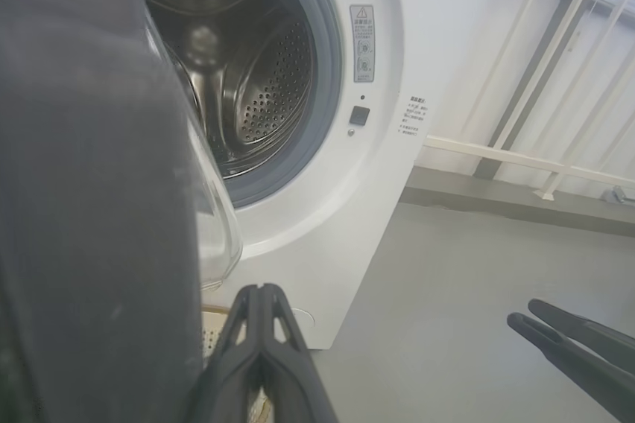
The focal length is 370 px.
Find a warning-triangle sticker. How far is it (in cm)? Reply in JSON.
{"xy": [363, 42], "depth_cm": 41.2}
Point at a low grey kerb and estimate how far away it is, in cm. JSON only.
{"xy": [538, 210], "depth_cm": 136.9}
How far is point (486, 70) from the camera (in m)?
1.281
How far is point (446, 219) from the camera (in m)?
1.310
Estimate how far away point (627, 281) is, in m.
1.151
